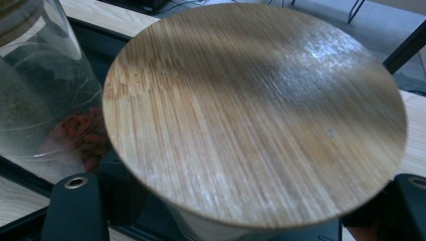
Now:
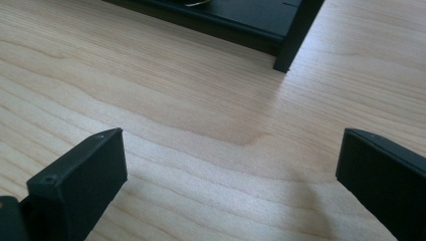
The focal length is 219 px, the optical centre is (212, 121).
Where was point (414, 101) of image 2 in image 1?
out of view
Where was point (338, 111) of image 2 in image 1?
out of view
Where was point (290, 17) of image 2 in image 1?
out of view
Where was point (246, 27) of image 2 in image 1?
out of view
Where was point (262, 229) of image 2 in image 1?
out of view
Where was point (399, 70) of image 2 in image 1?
out of view
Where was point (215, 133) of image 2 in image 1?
out of view
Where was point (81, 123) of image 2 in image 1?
out of view
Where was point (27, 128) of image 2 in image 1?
out of view
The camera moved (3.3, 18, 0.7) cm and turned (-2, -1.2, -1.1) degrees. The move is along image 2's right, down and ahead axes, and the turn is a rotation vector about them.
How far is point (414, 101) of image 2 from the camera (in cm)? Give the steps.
Same point in image 1: out of view, so can't triangulate
Depth by eye ≈ 14.2 cm
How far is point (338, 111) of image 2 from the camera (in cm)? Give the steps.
Same point in image 1: out of view, so can't triangulate
Depth by eye ≈ 13.2 cm
